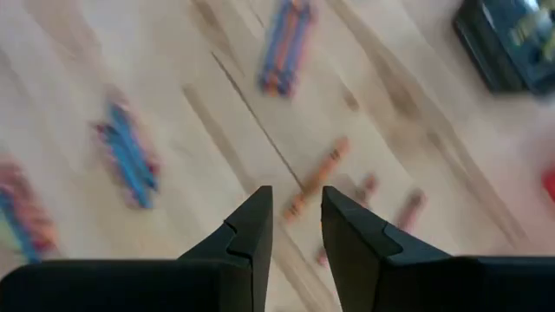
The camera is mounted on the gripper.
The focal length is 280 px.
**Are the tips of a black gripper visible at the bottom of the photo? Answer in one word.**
Yes

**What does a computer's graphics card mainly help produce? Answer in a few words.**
Images on the screen

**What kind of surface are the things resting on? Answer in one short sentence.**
They are resting on a light surface with a wood-grain look.

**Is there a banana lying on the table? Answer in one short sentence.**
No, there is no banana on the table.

**what is distance of the orange crayon located at 316,178 to the camera
Round it.**
About 0.26 m

